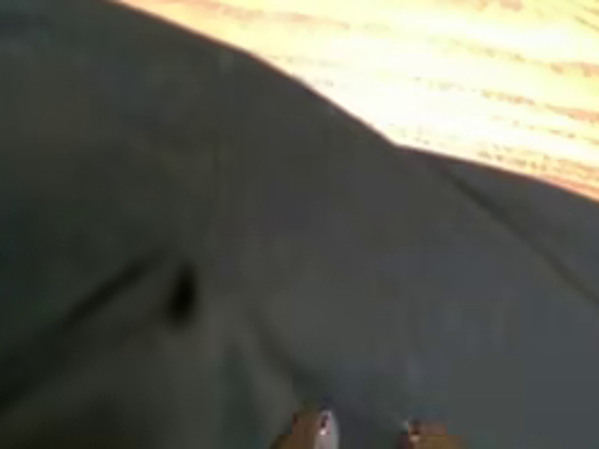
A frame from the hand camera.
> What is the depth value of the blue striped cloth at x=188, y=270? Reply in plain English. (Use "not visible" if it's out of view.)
not visible
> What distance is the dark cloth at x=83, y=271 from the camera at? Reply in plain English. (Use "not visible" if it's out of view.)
Estimated at 206 millimeters.
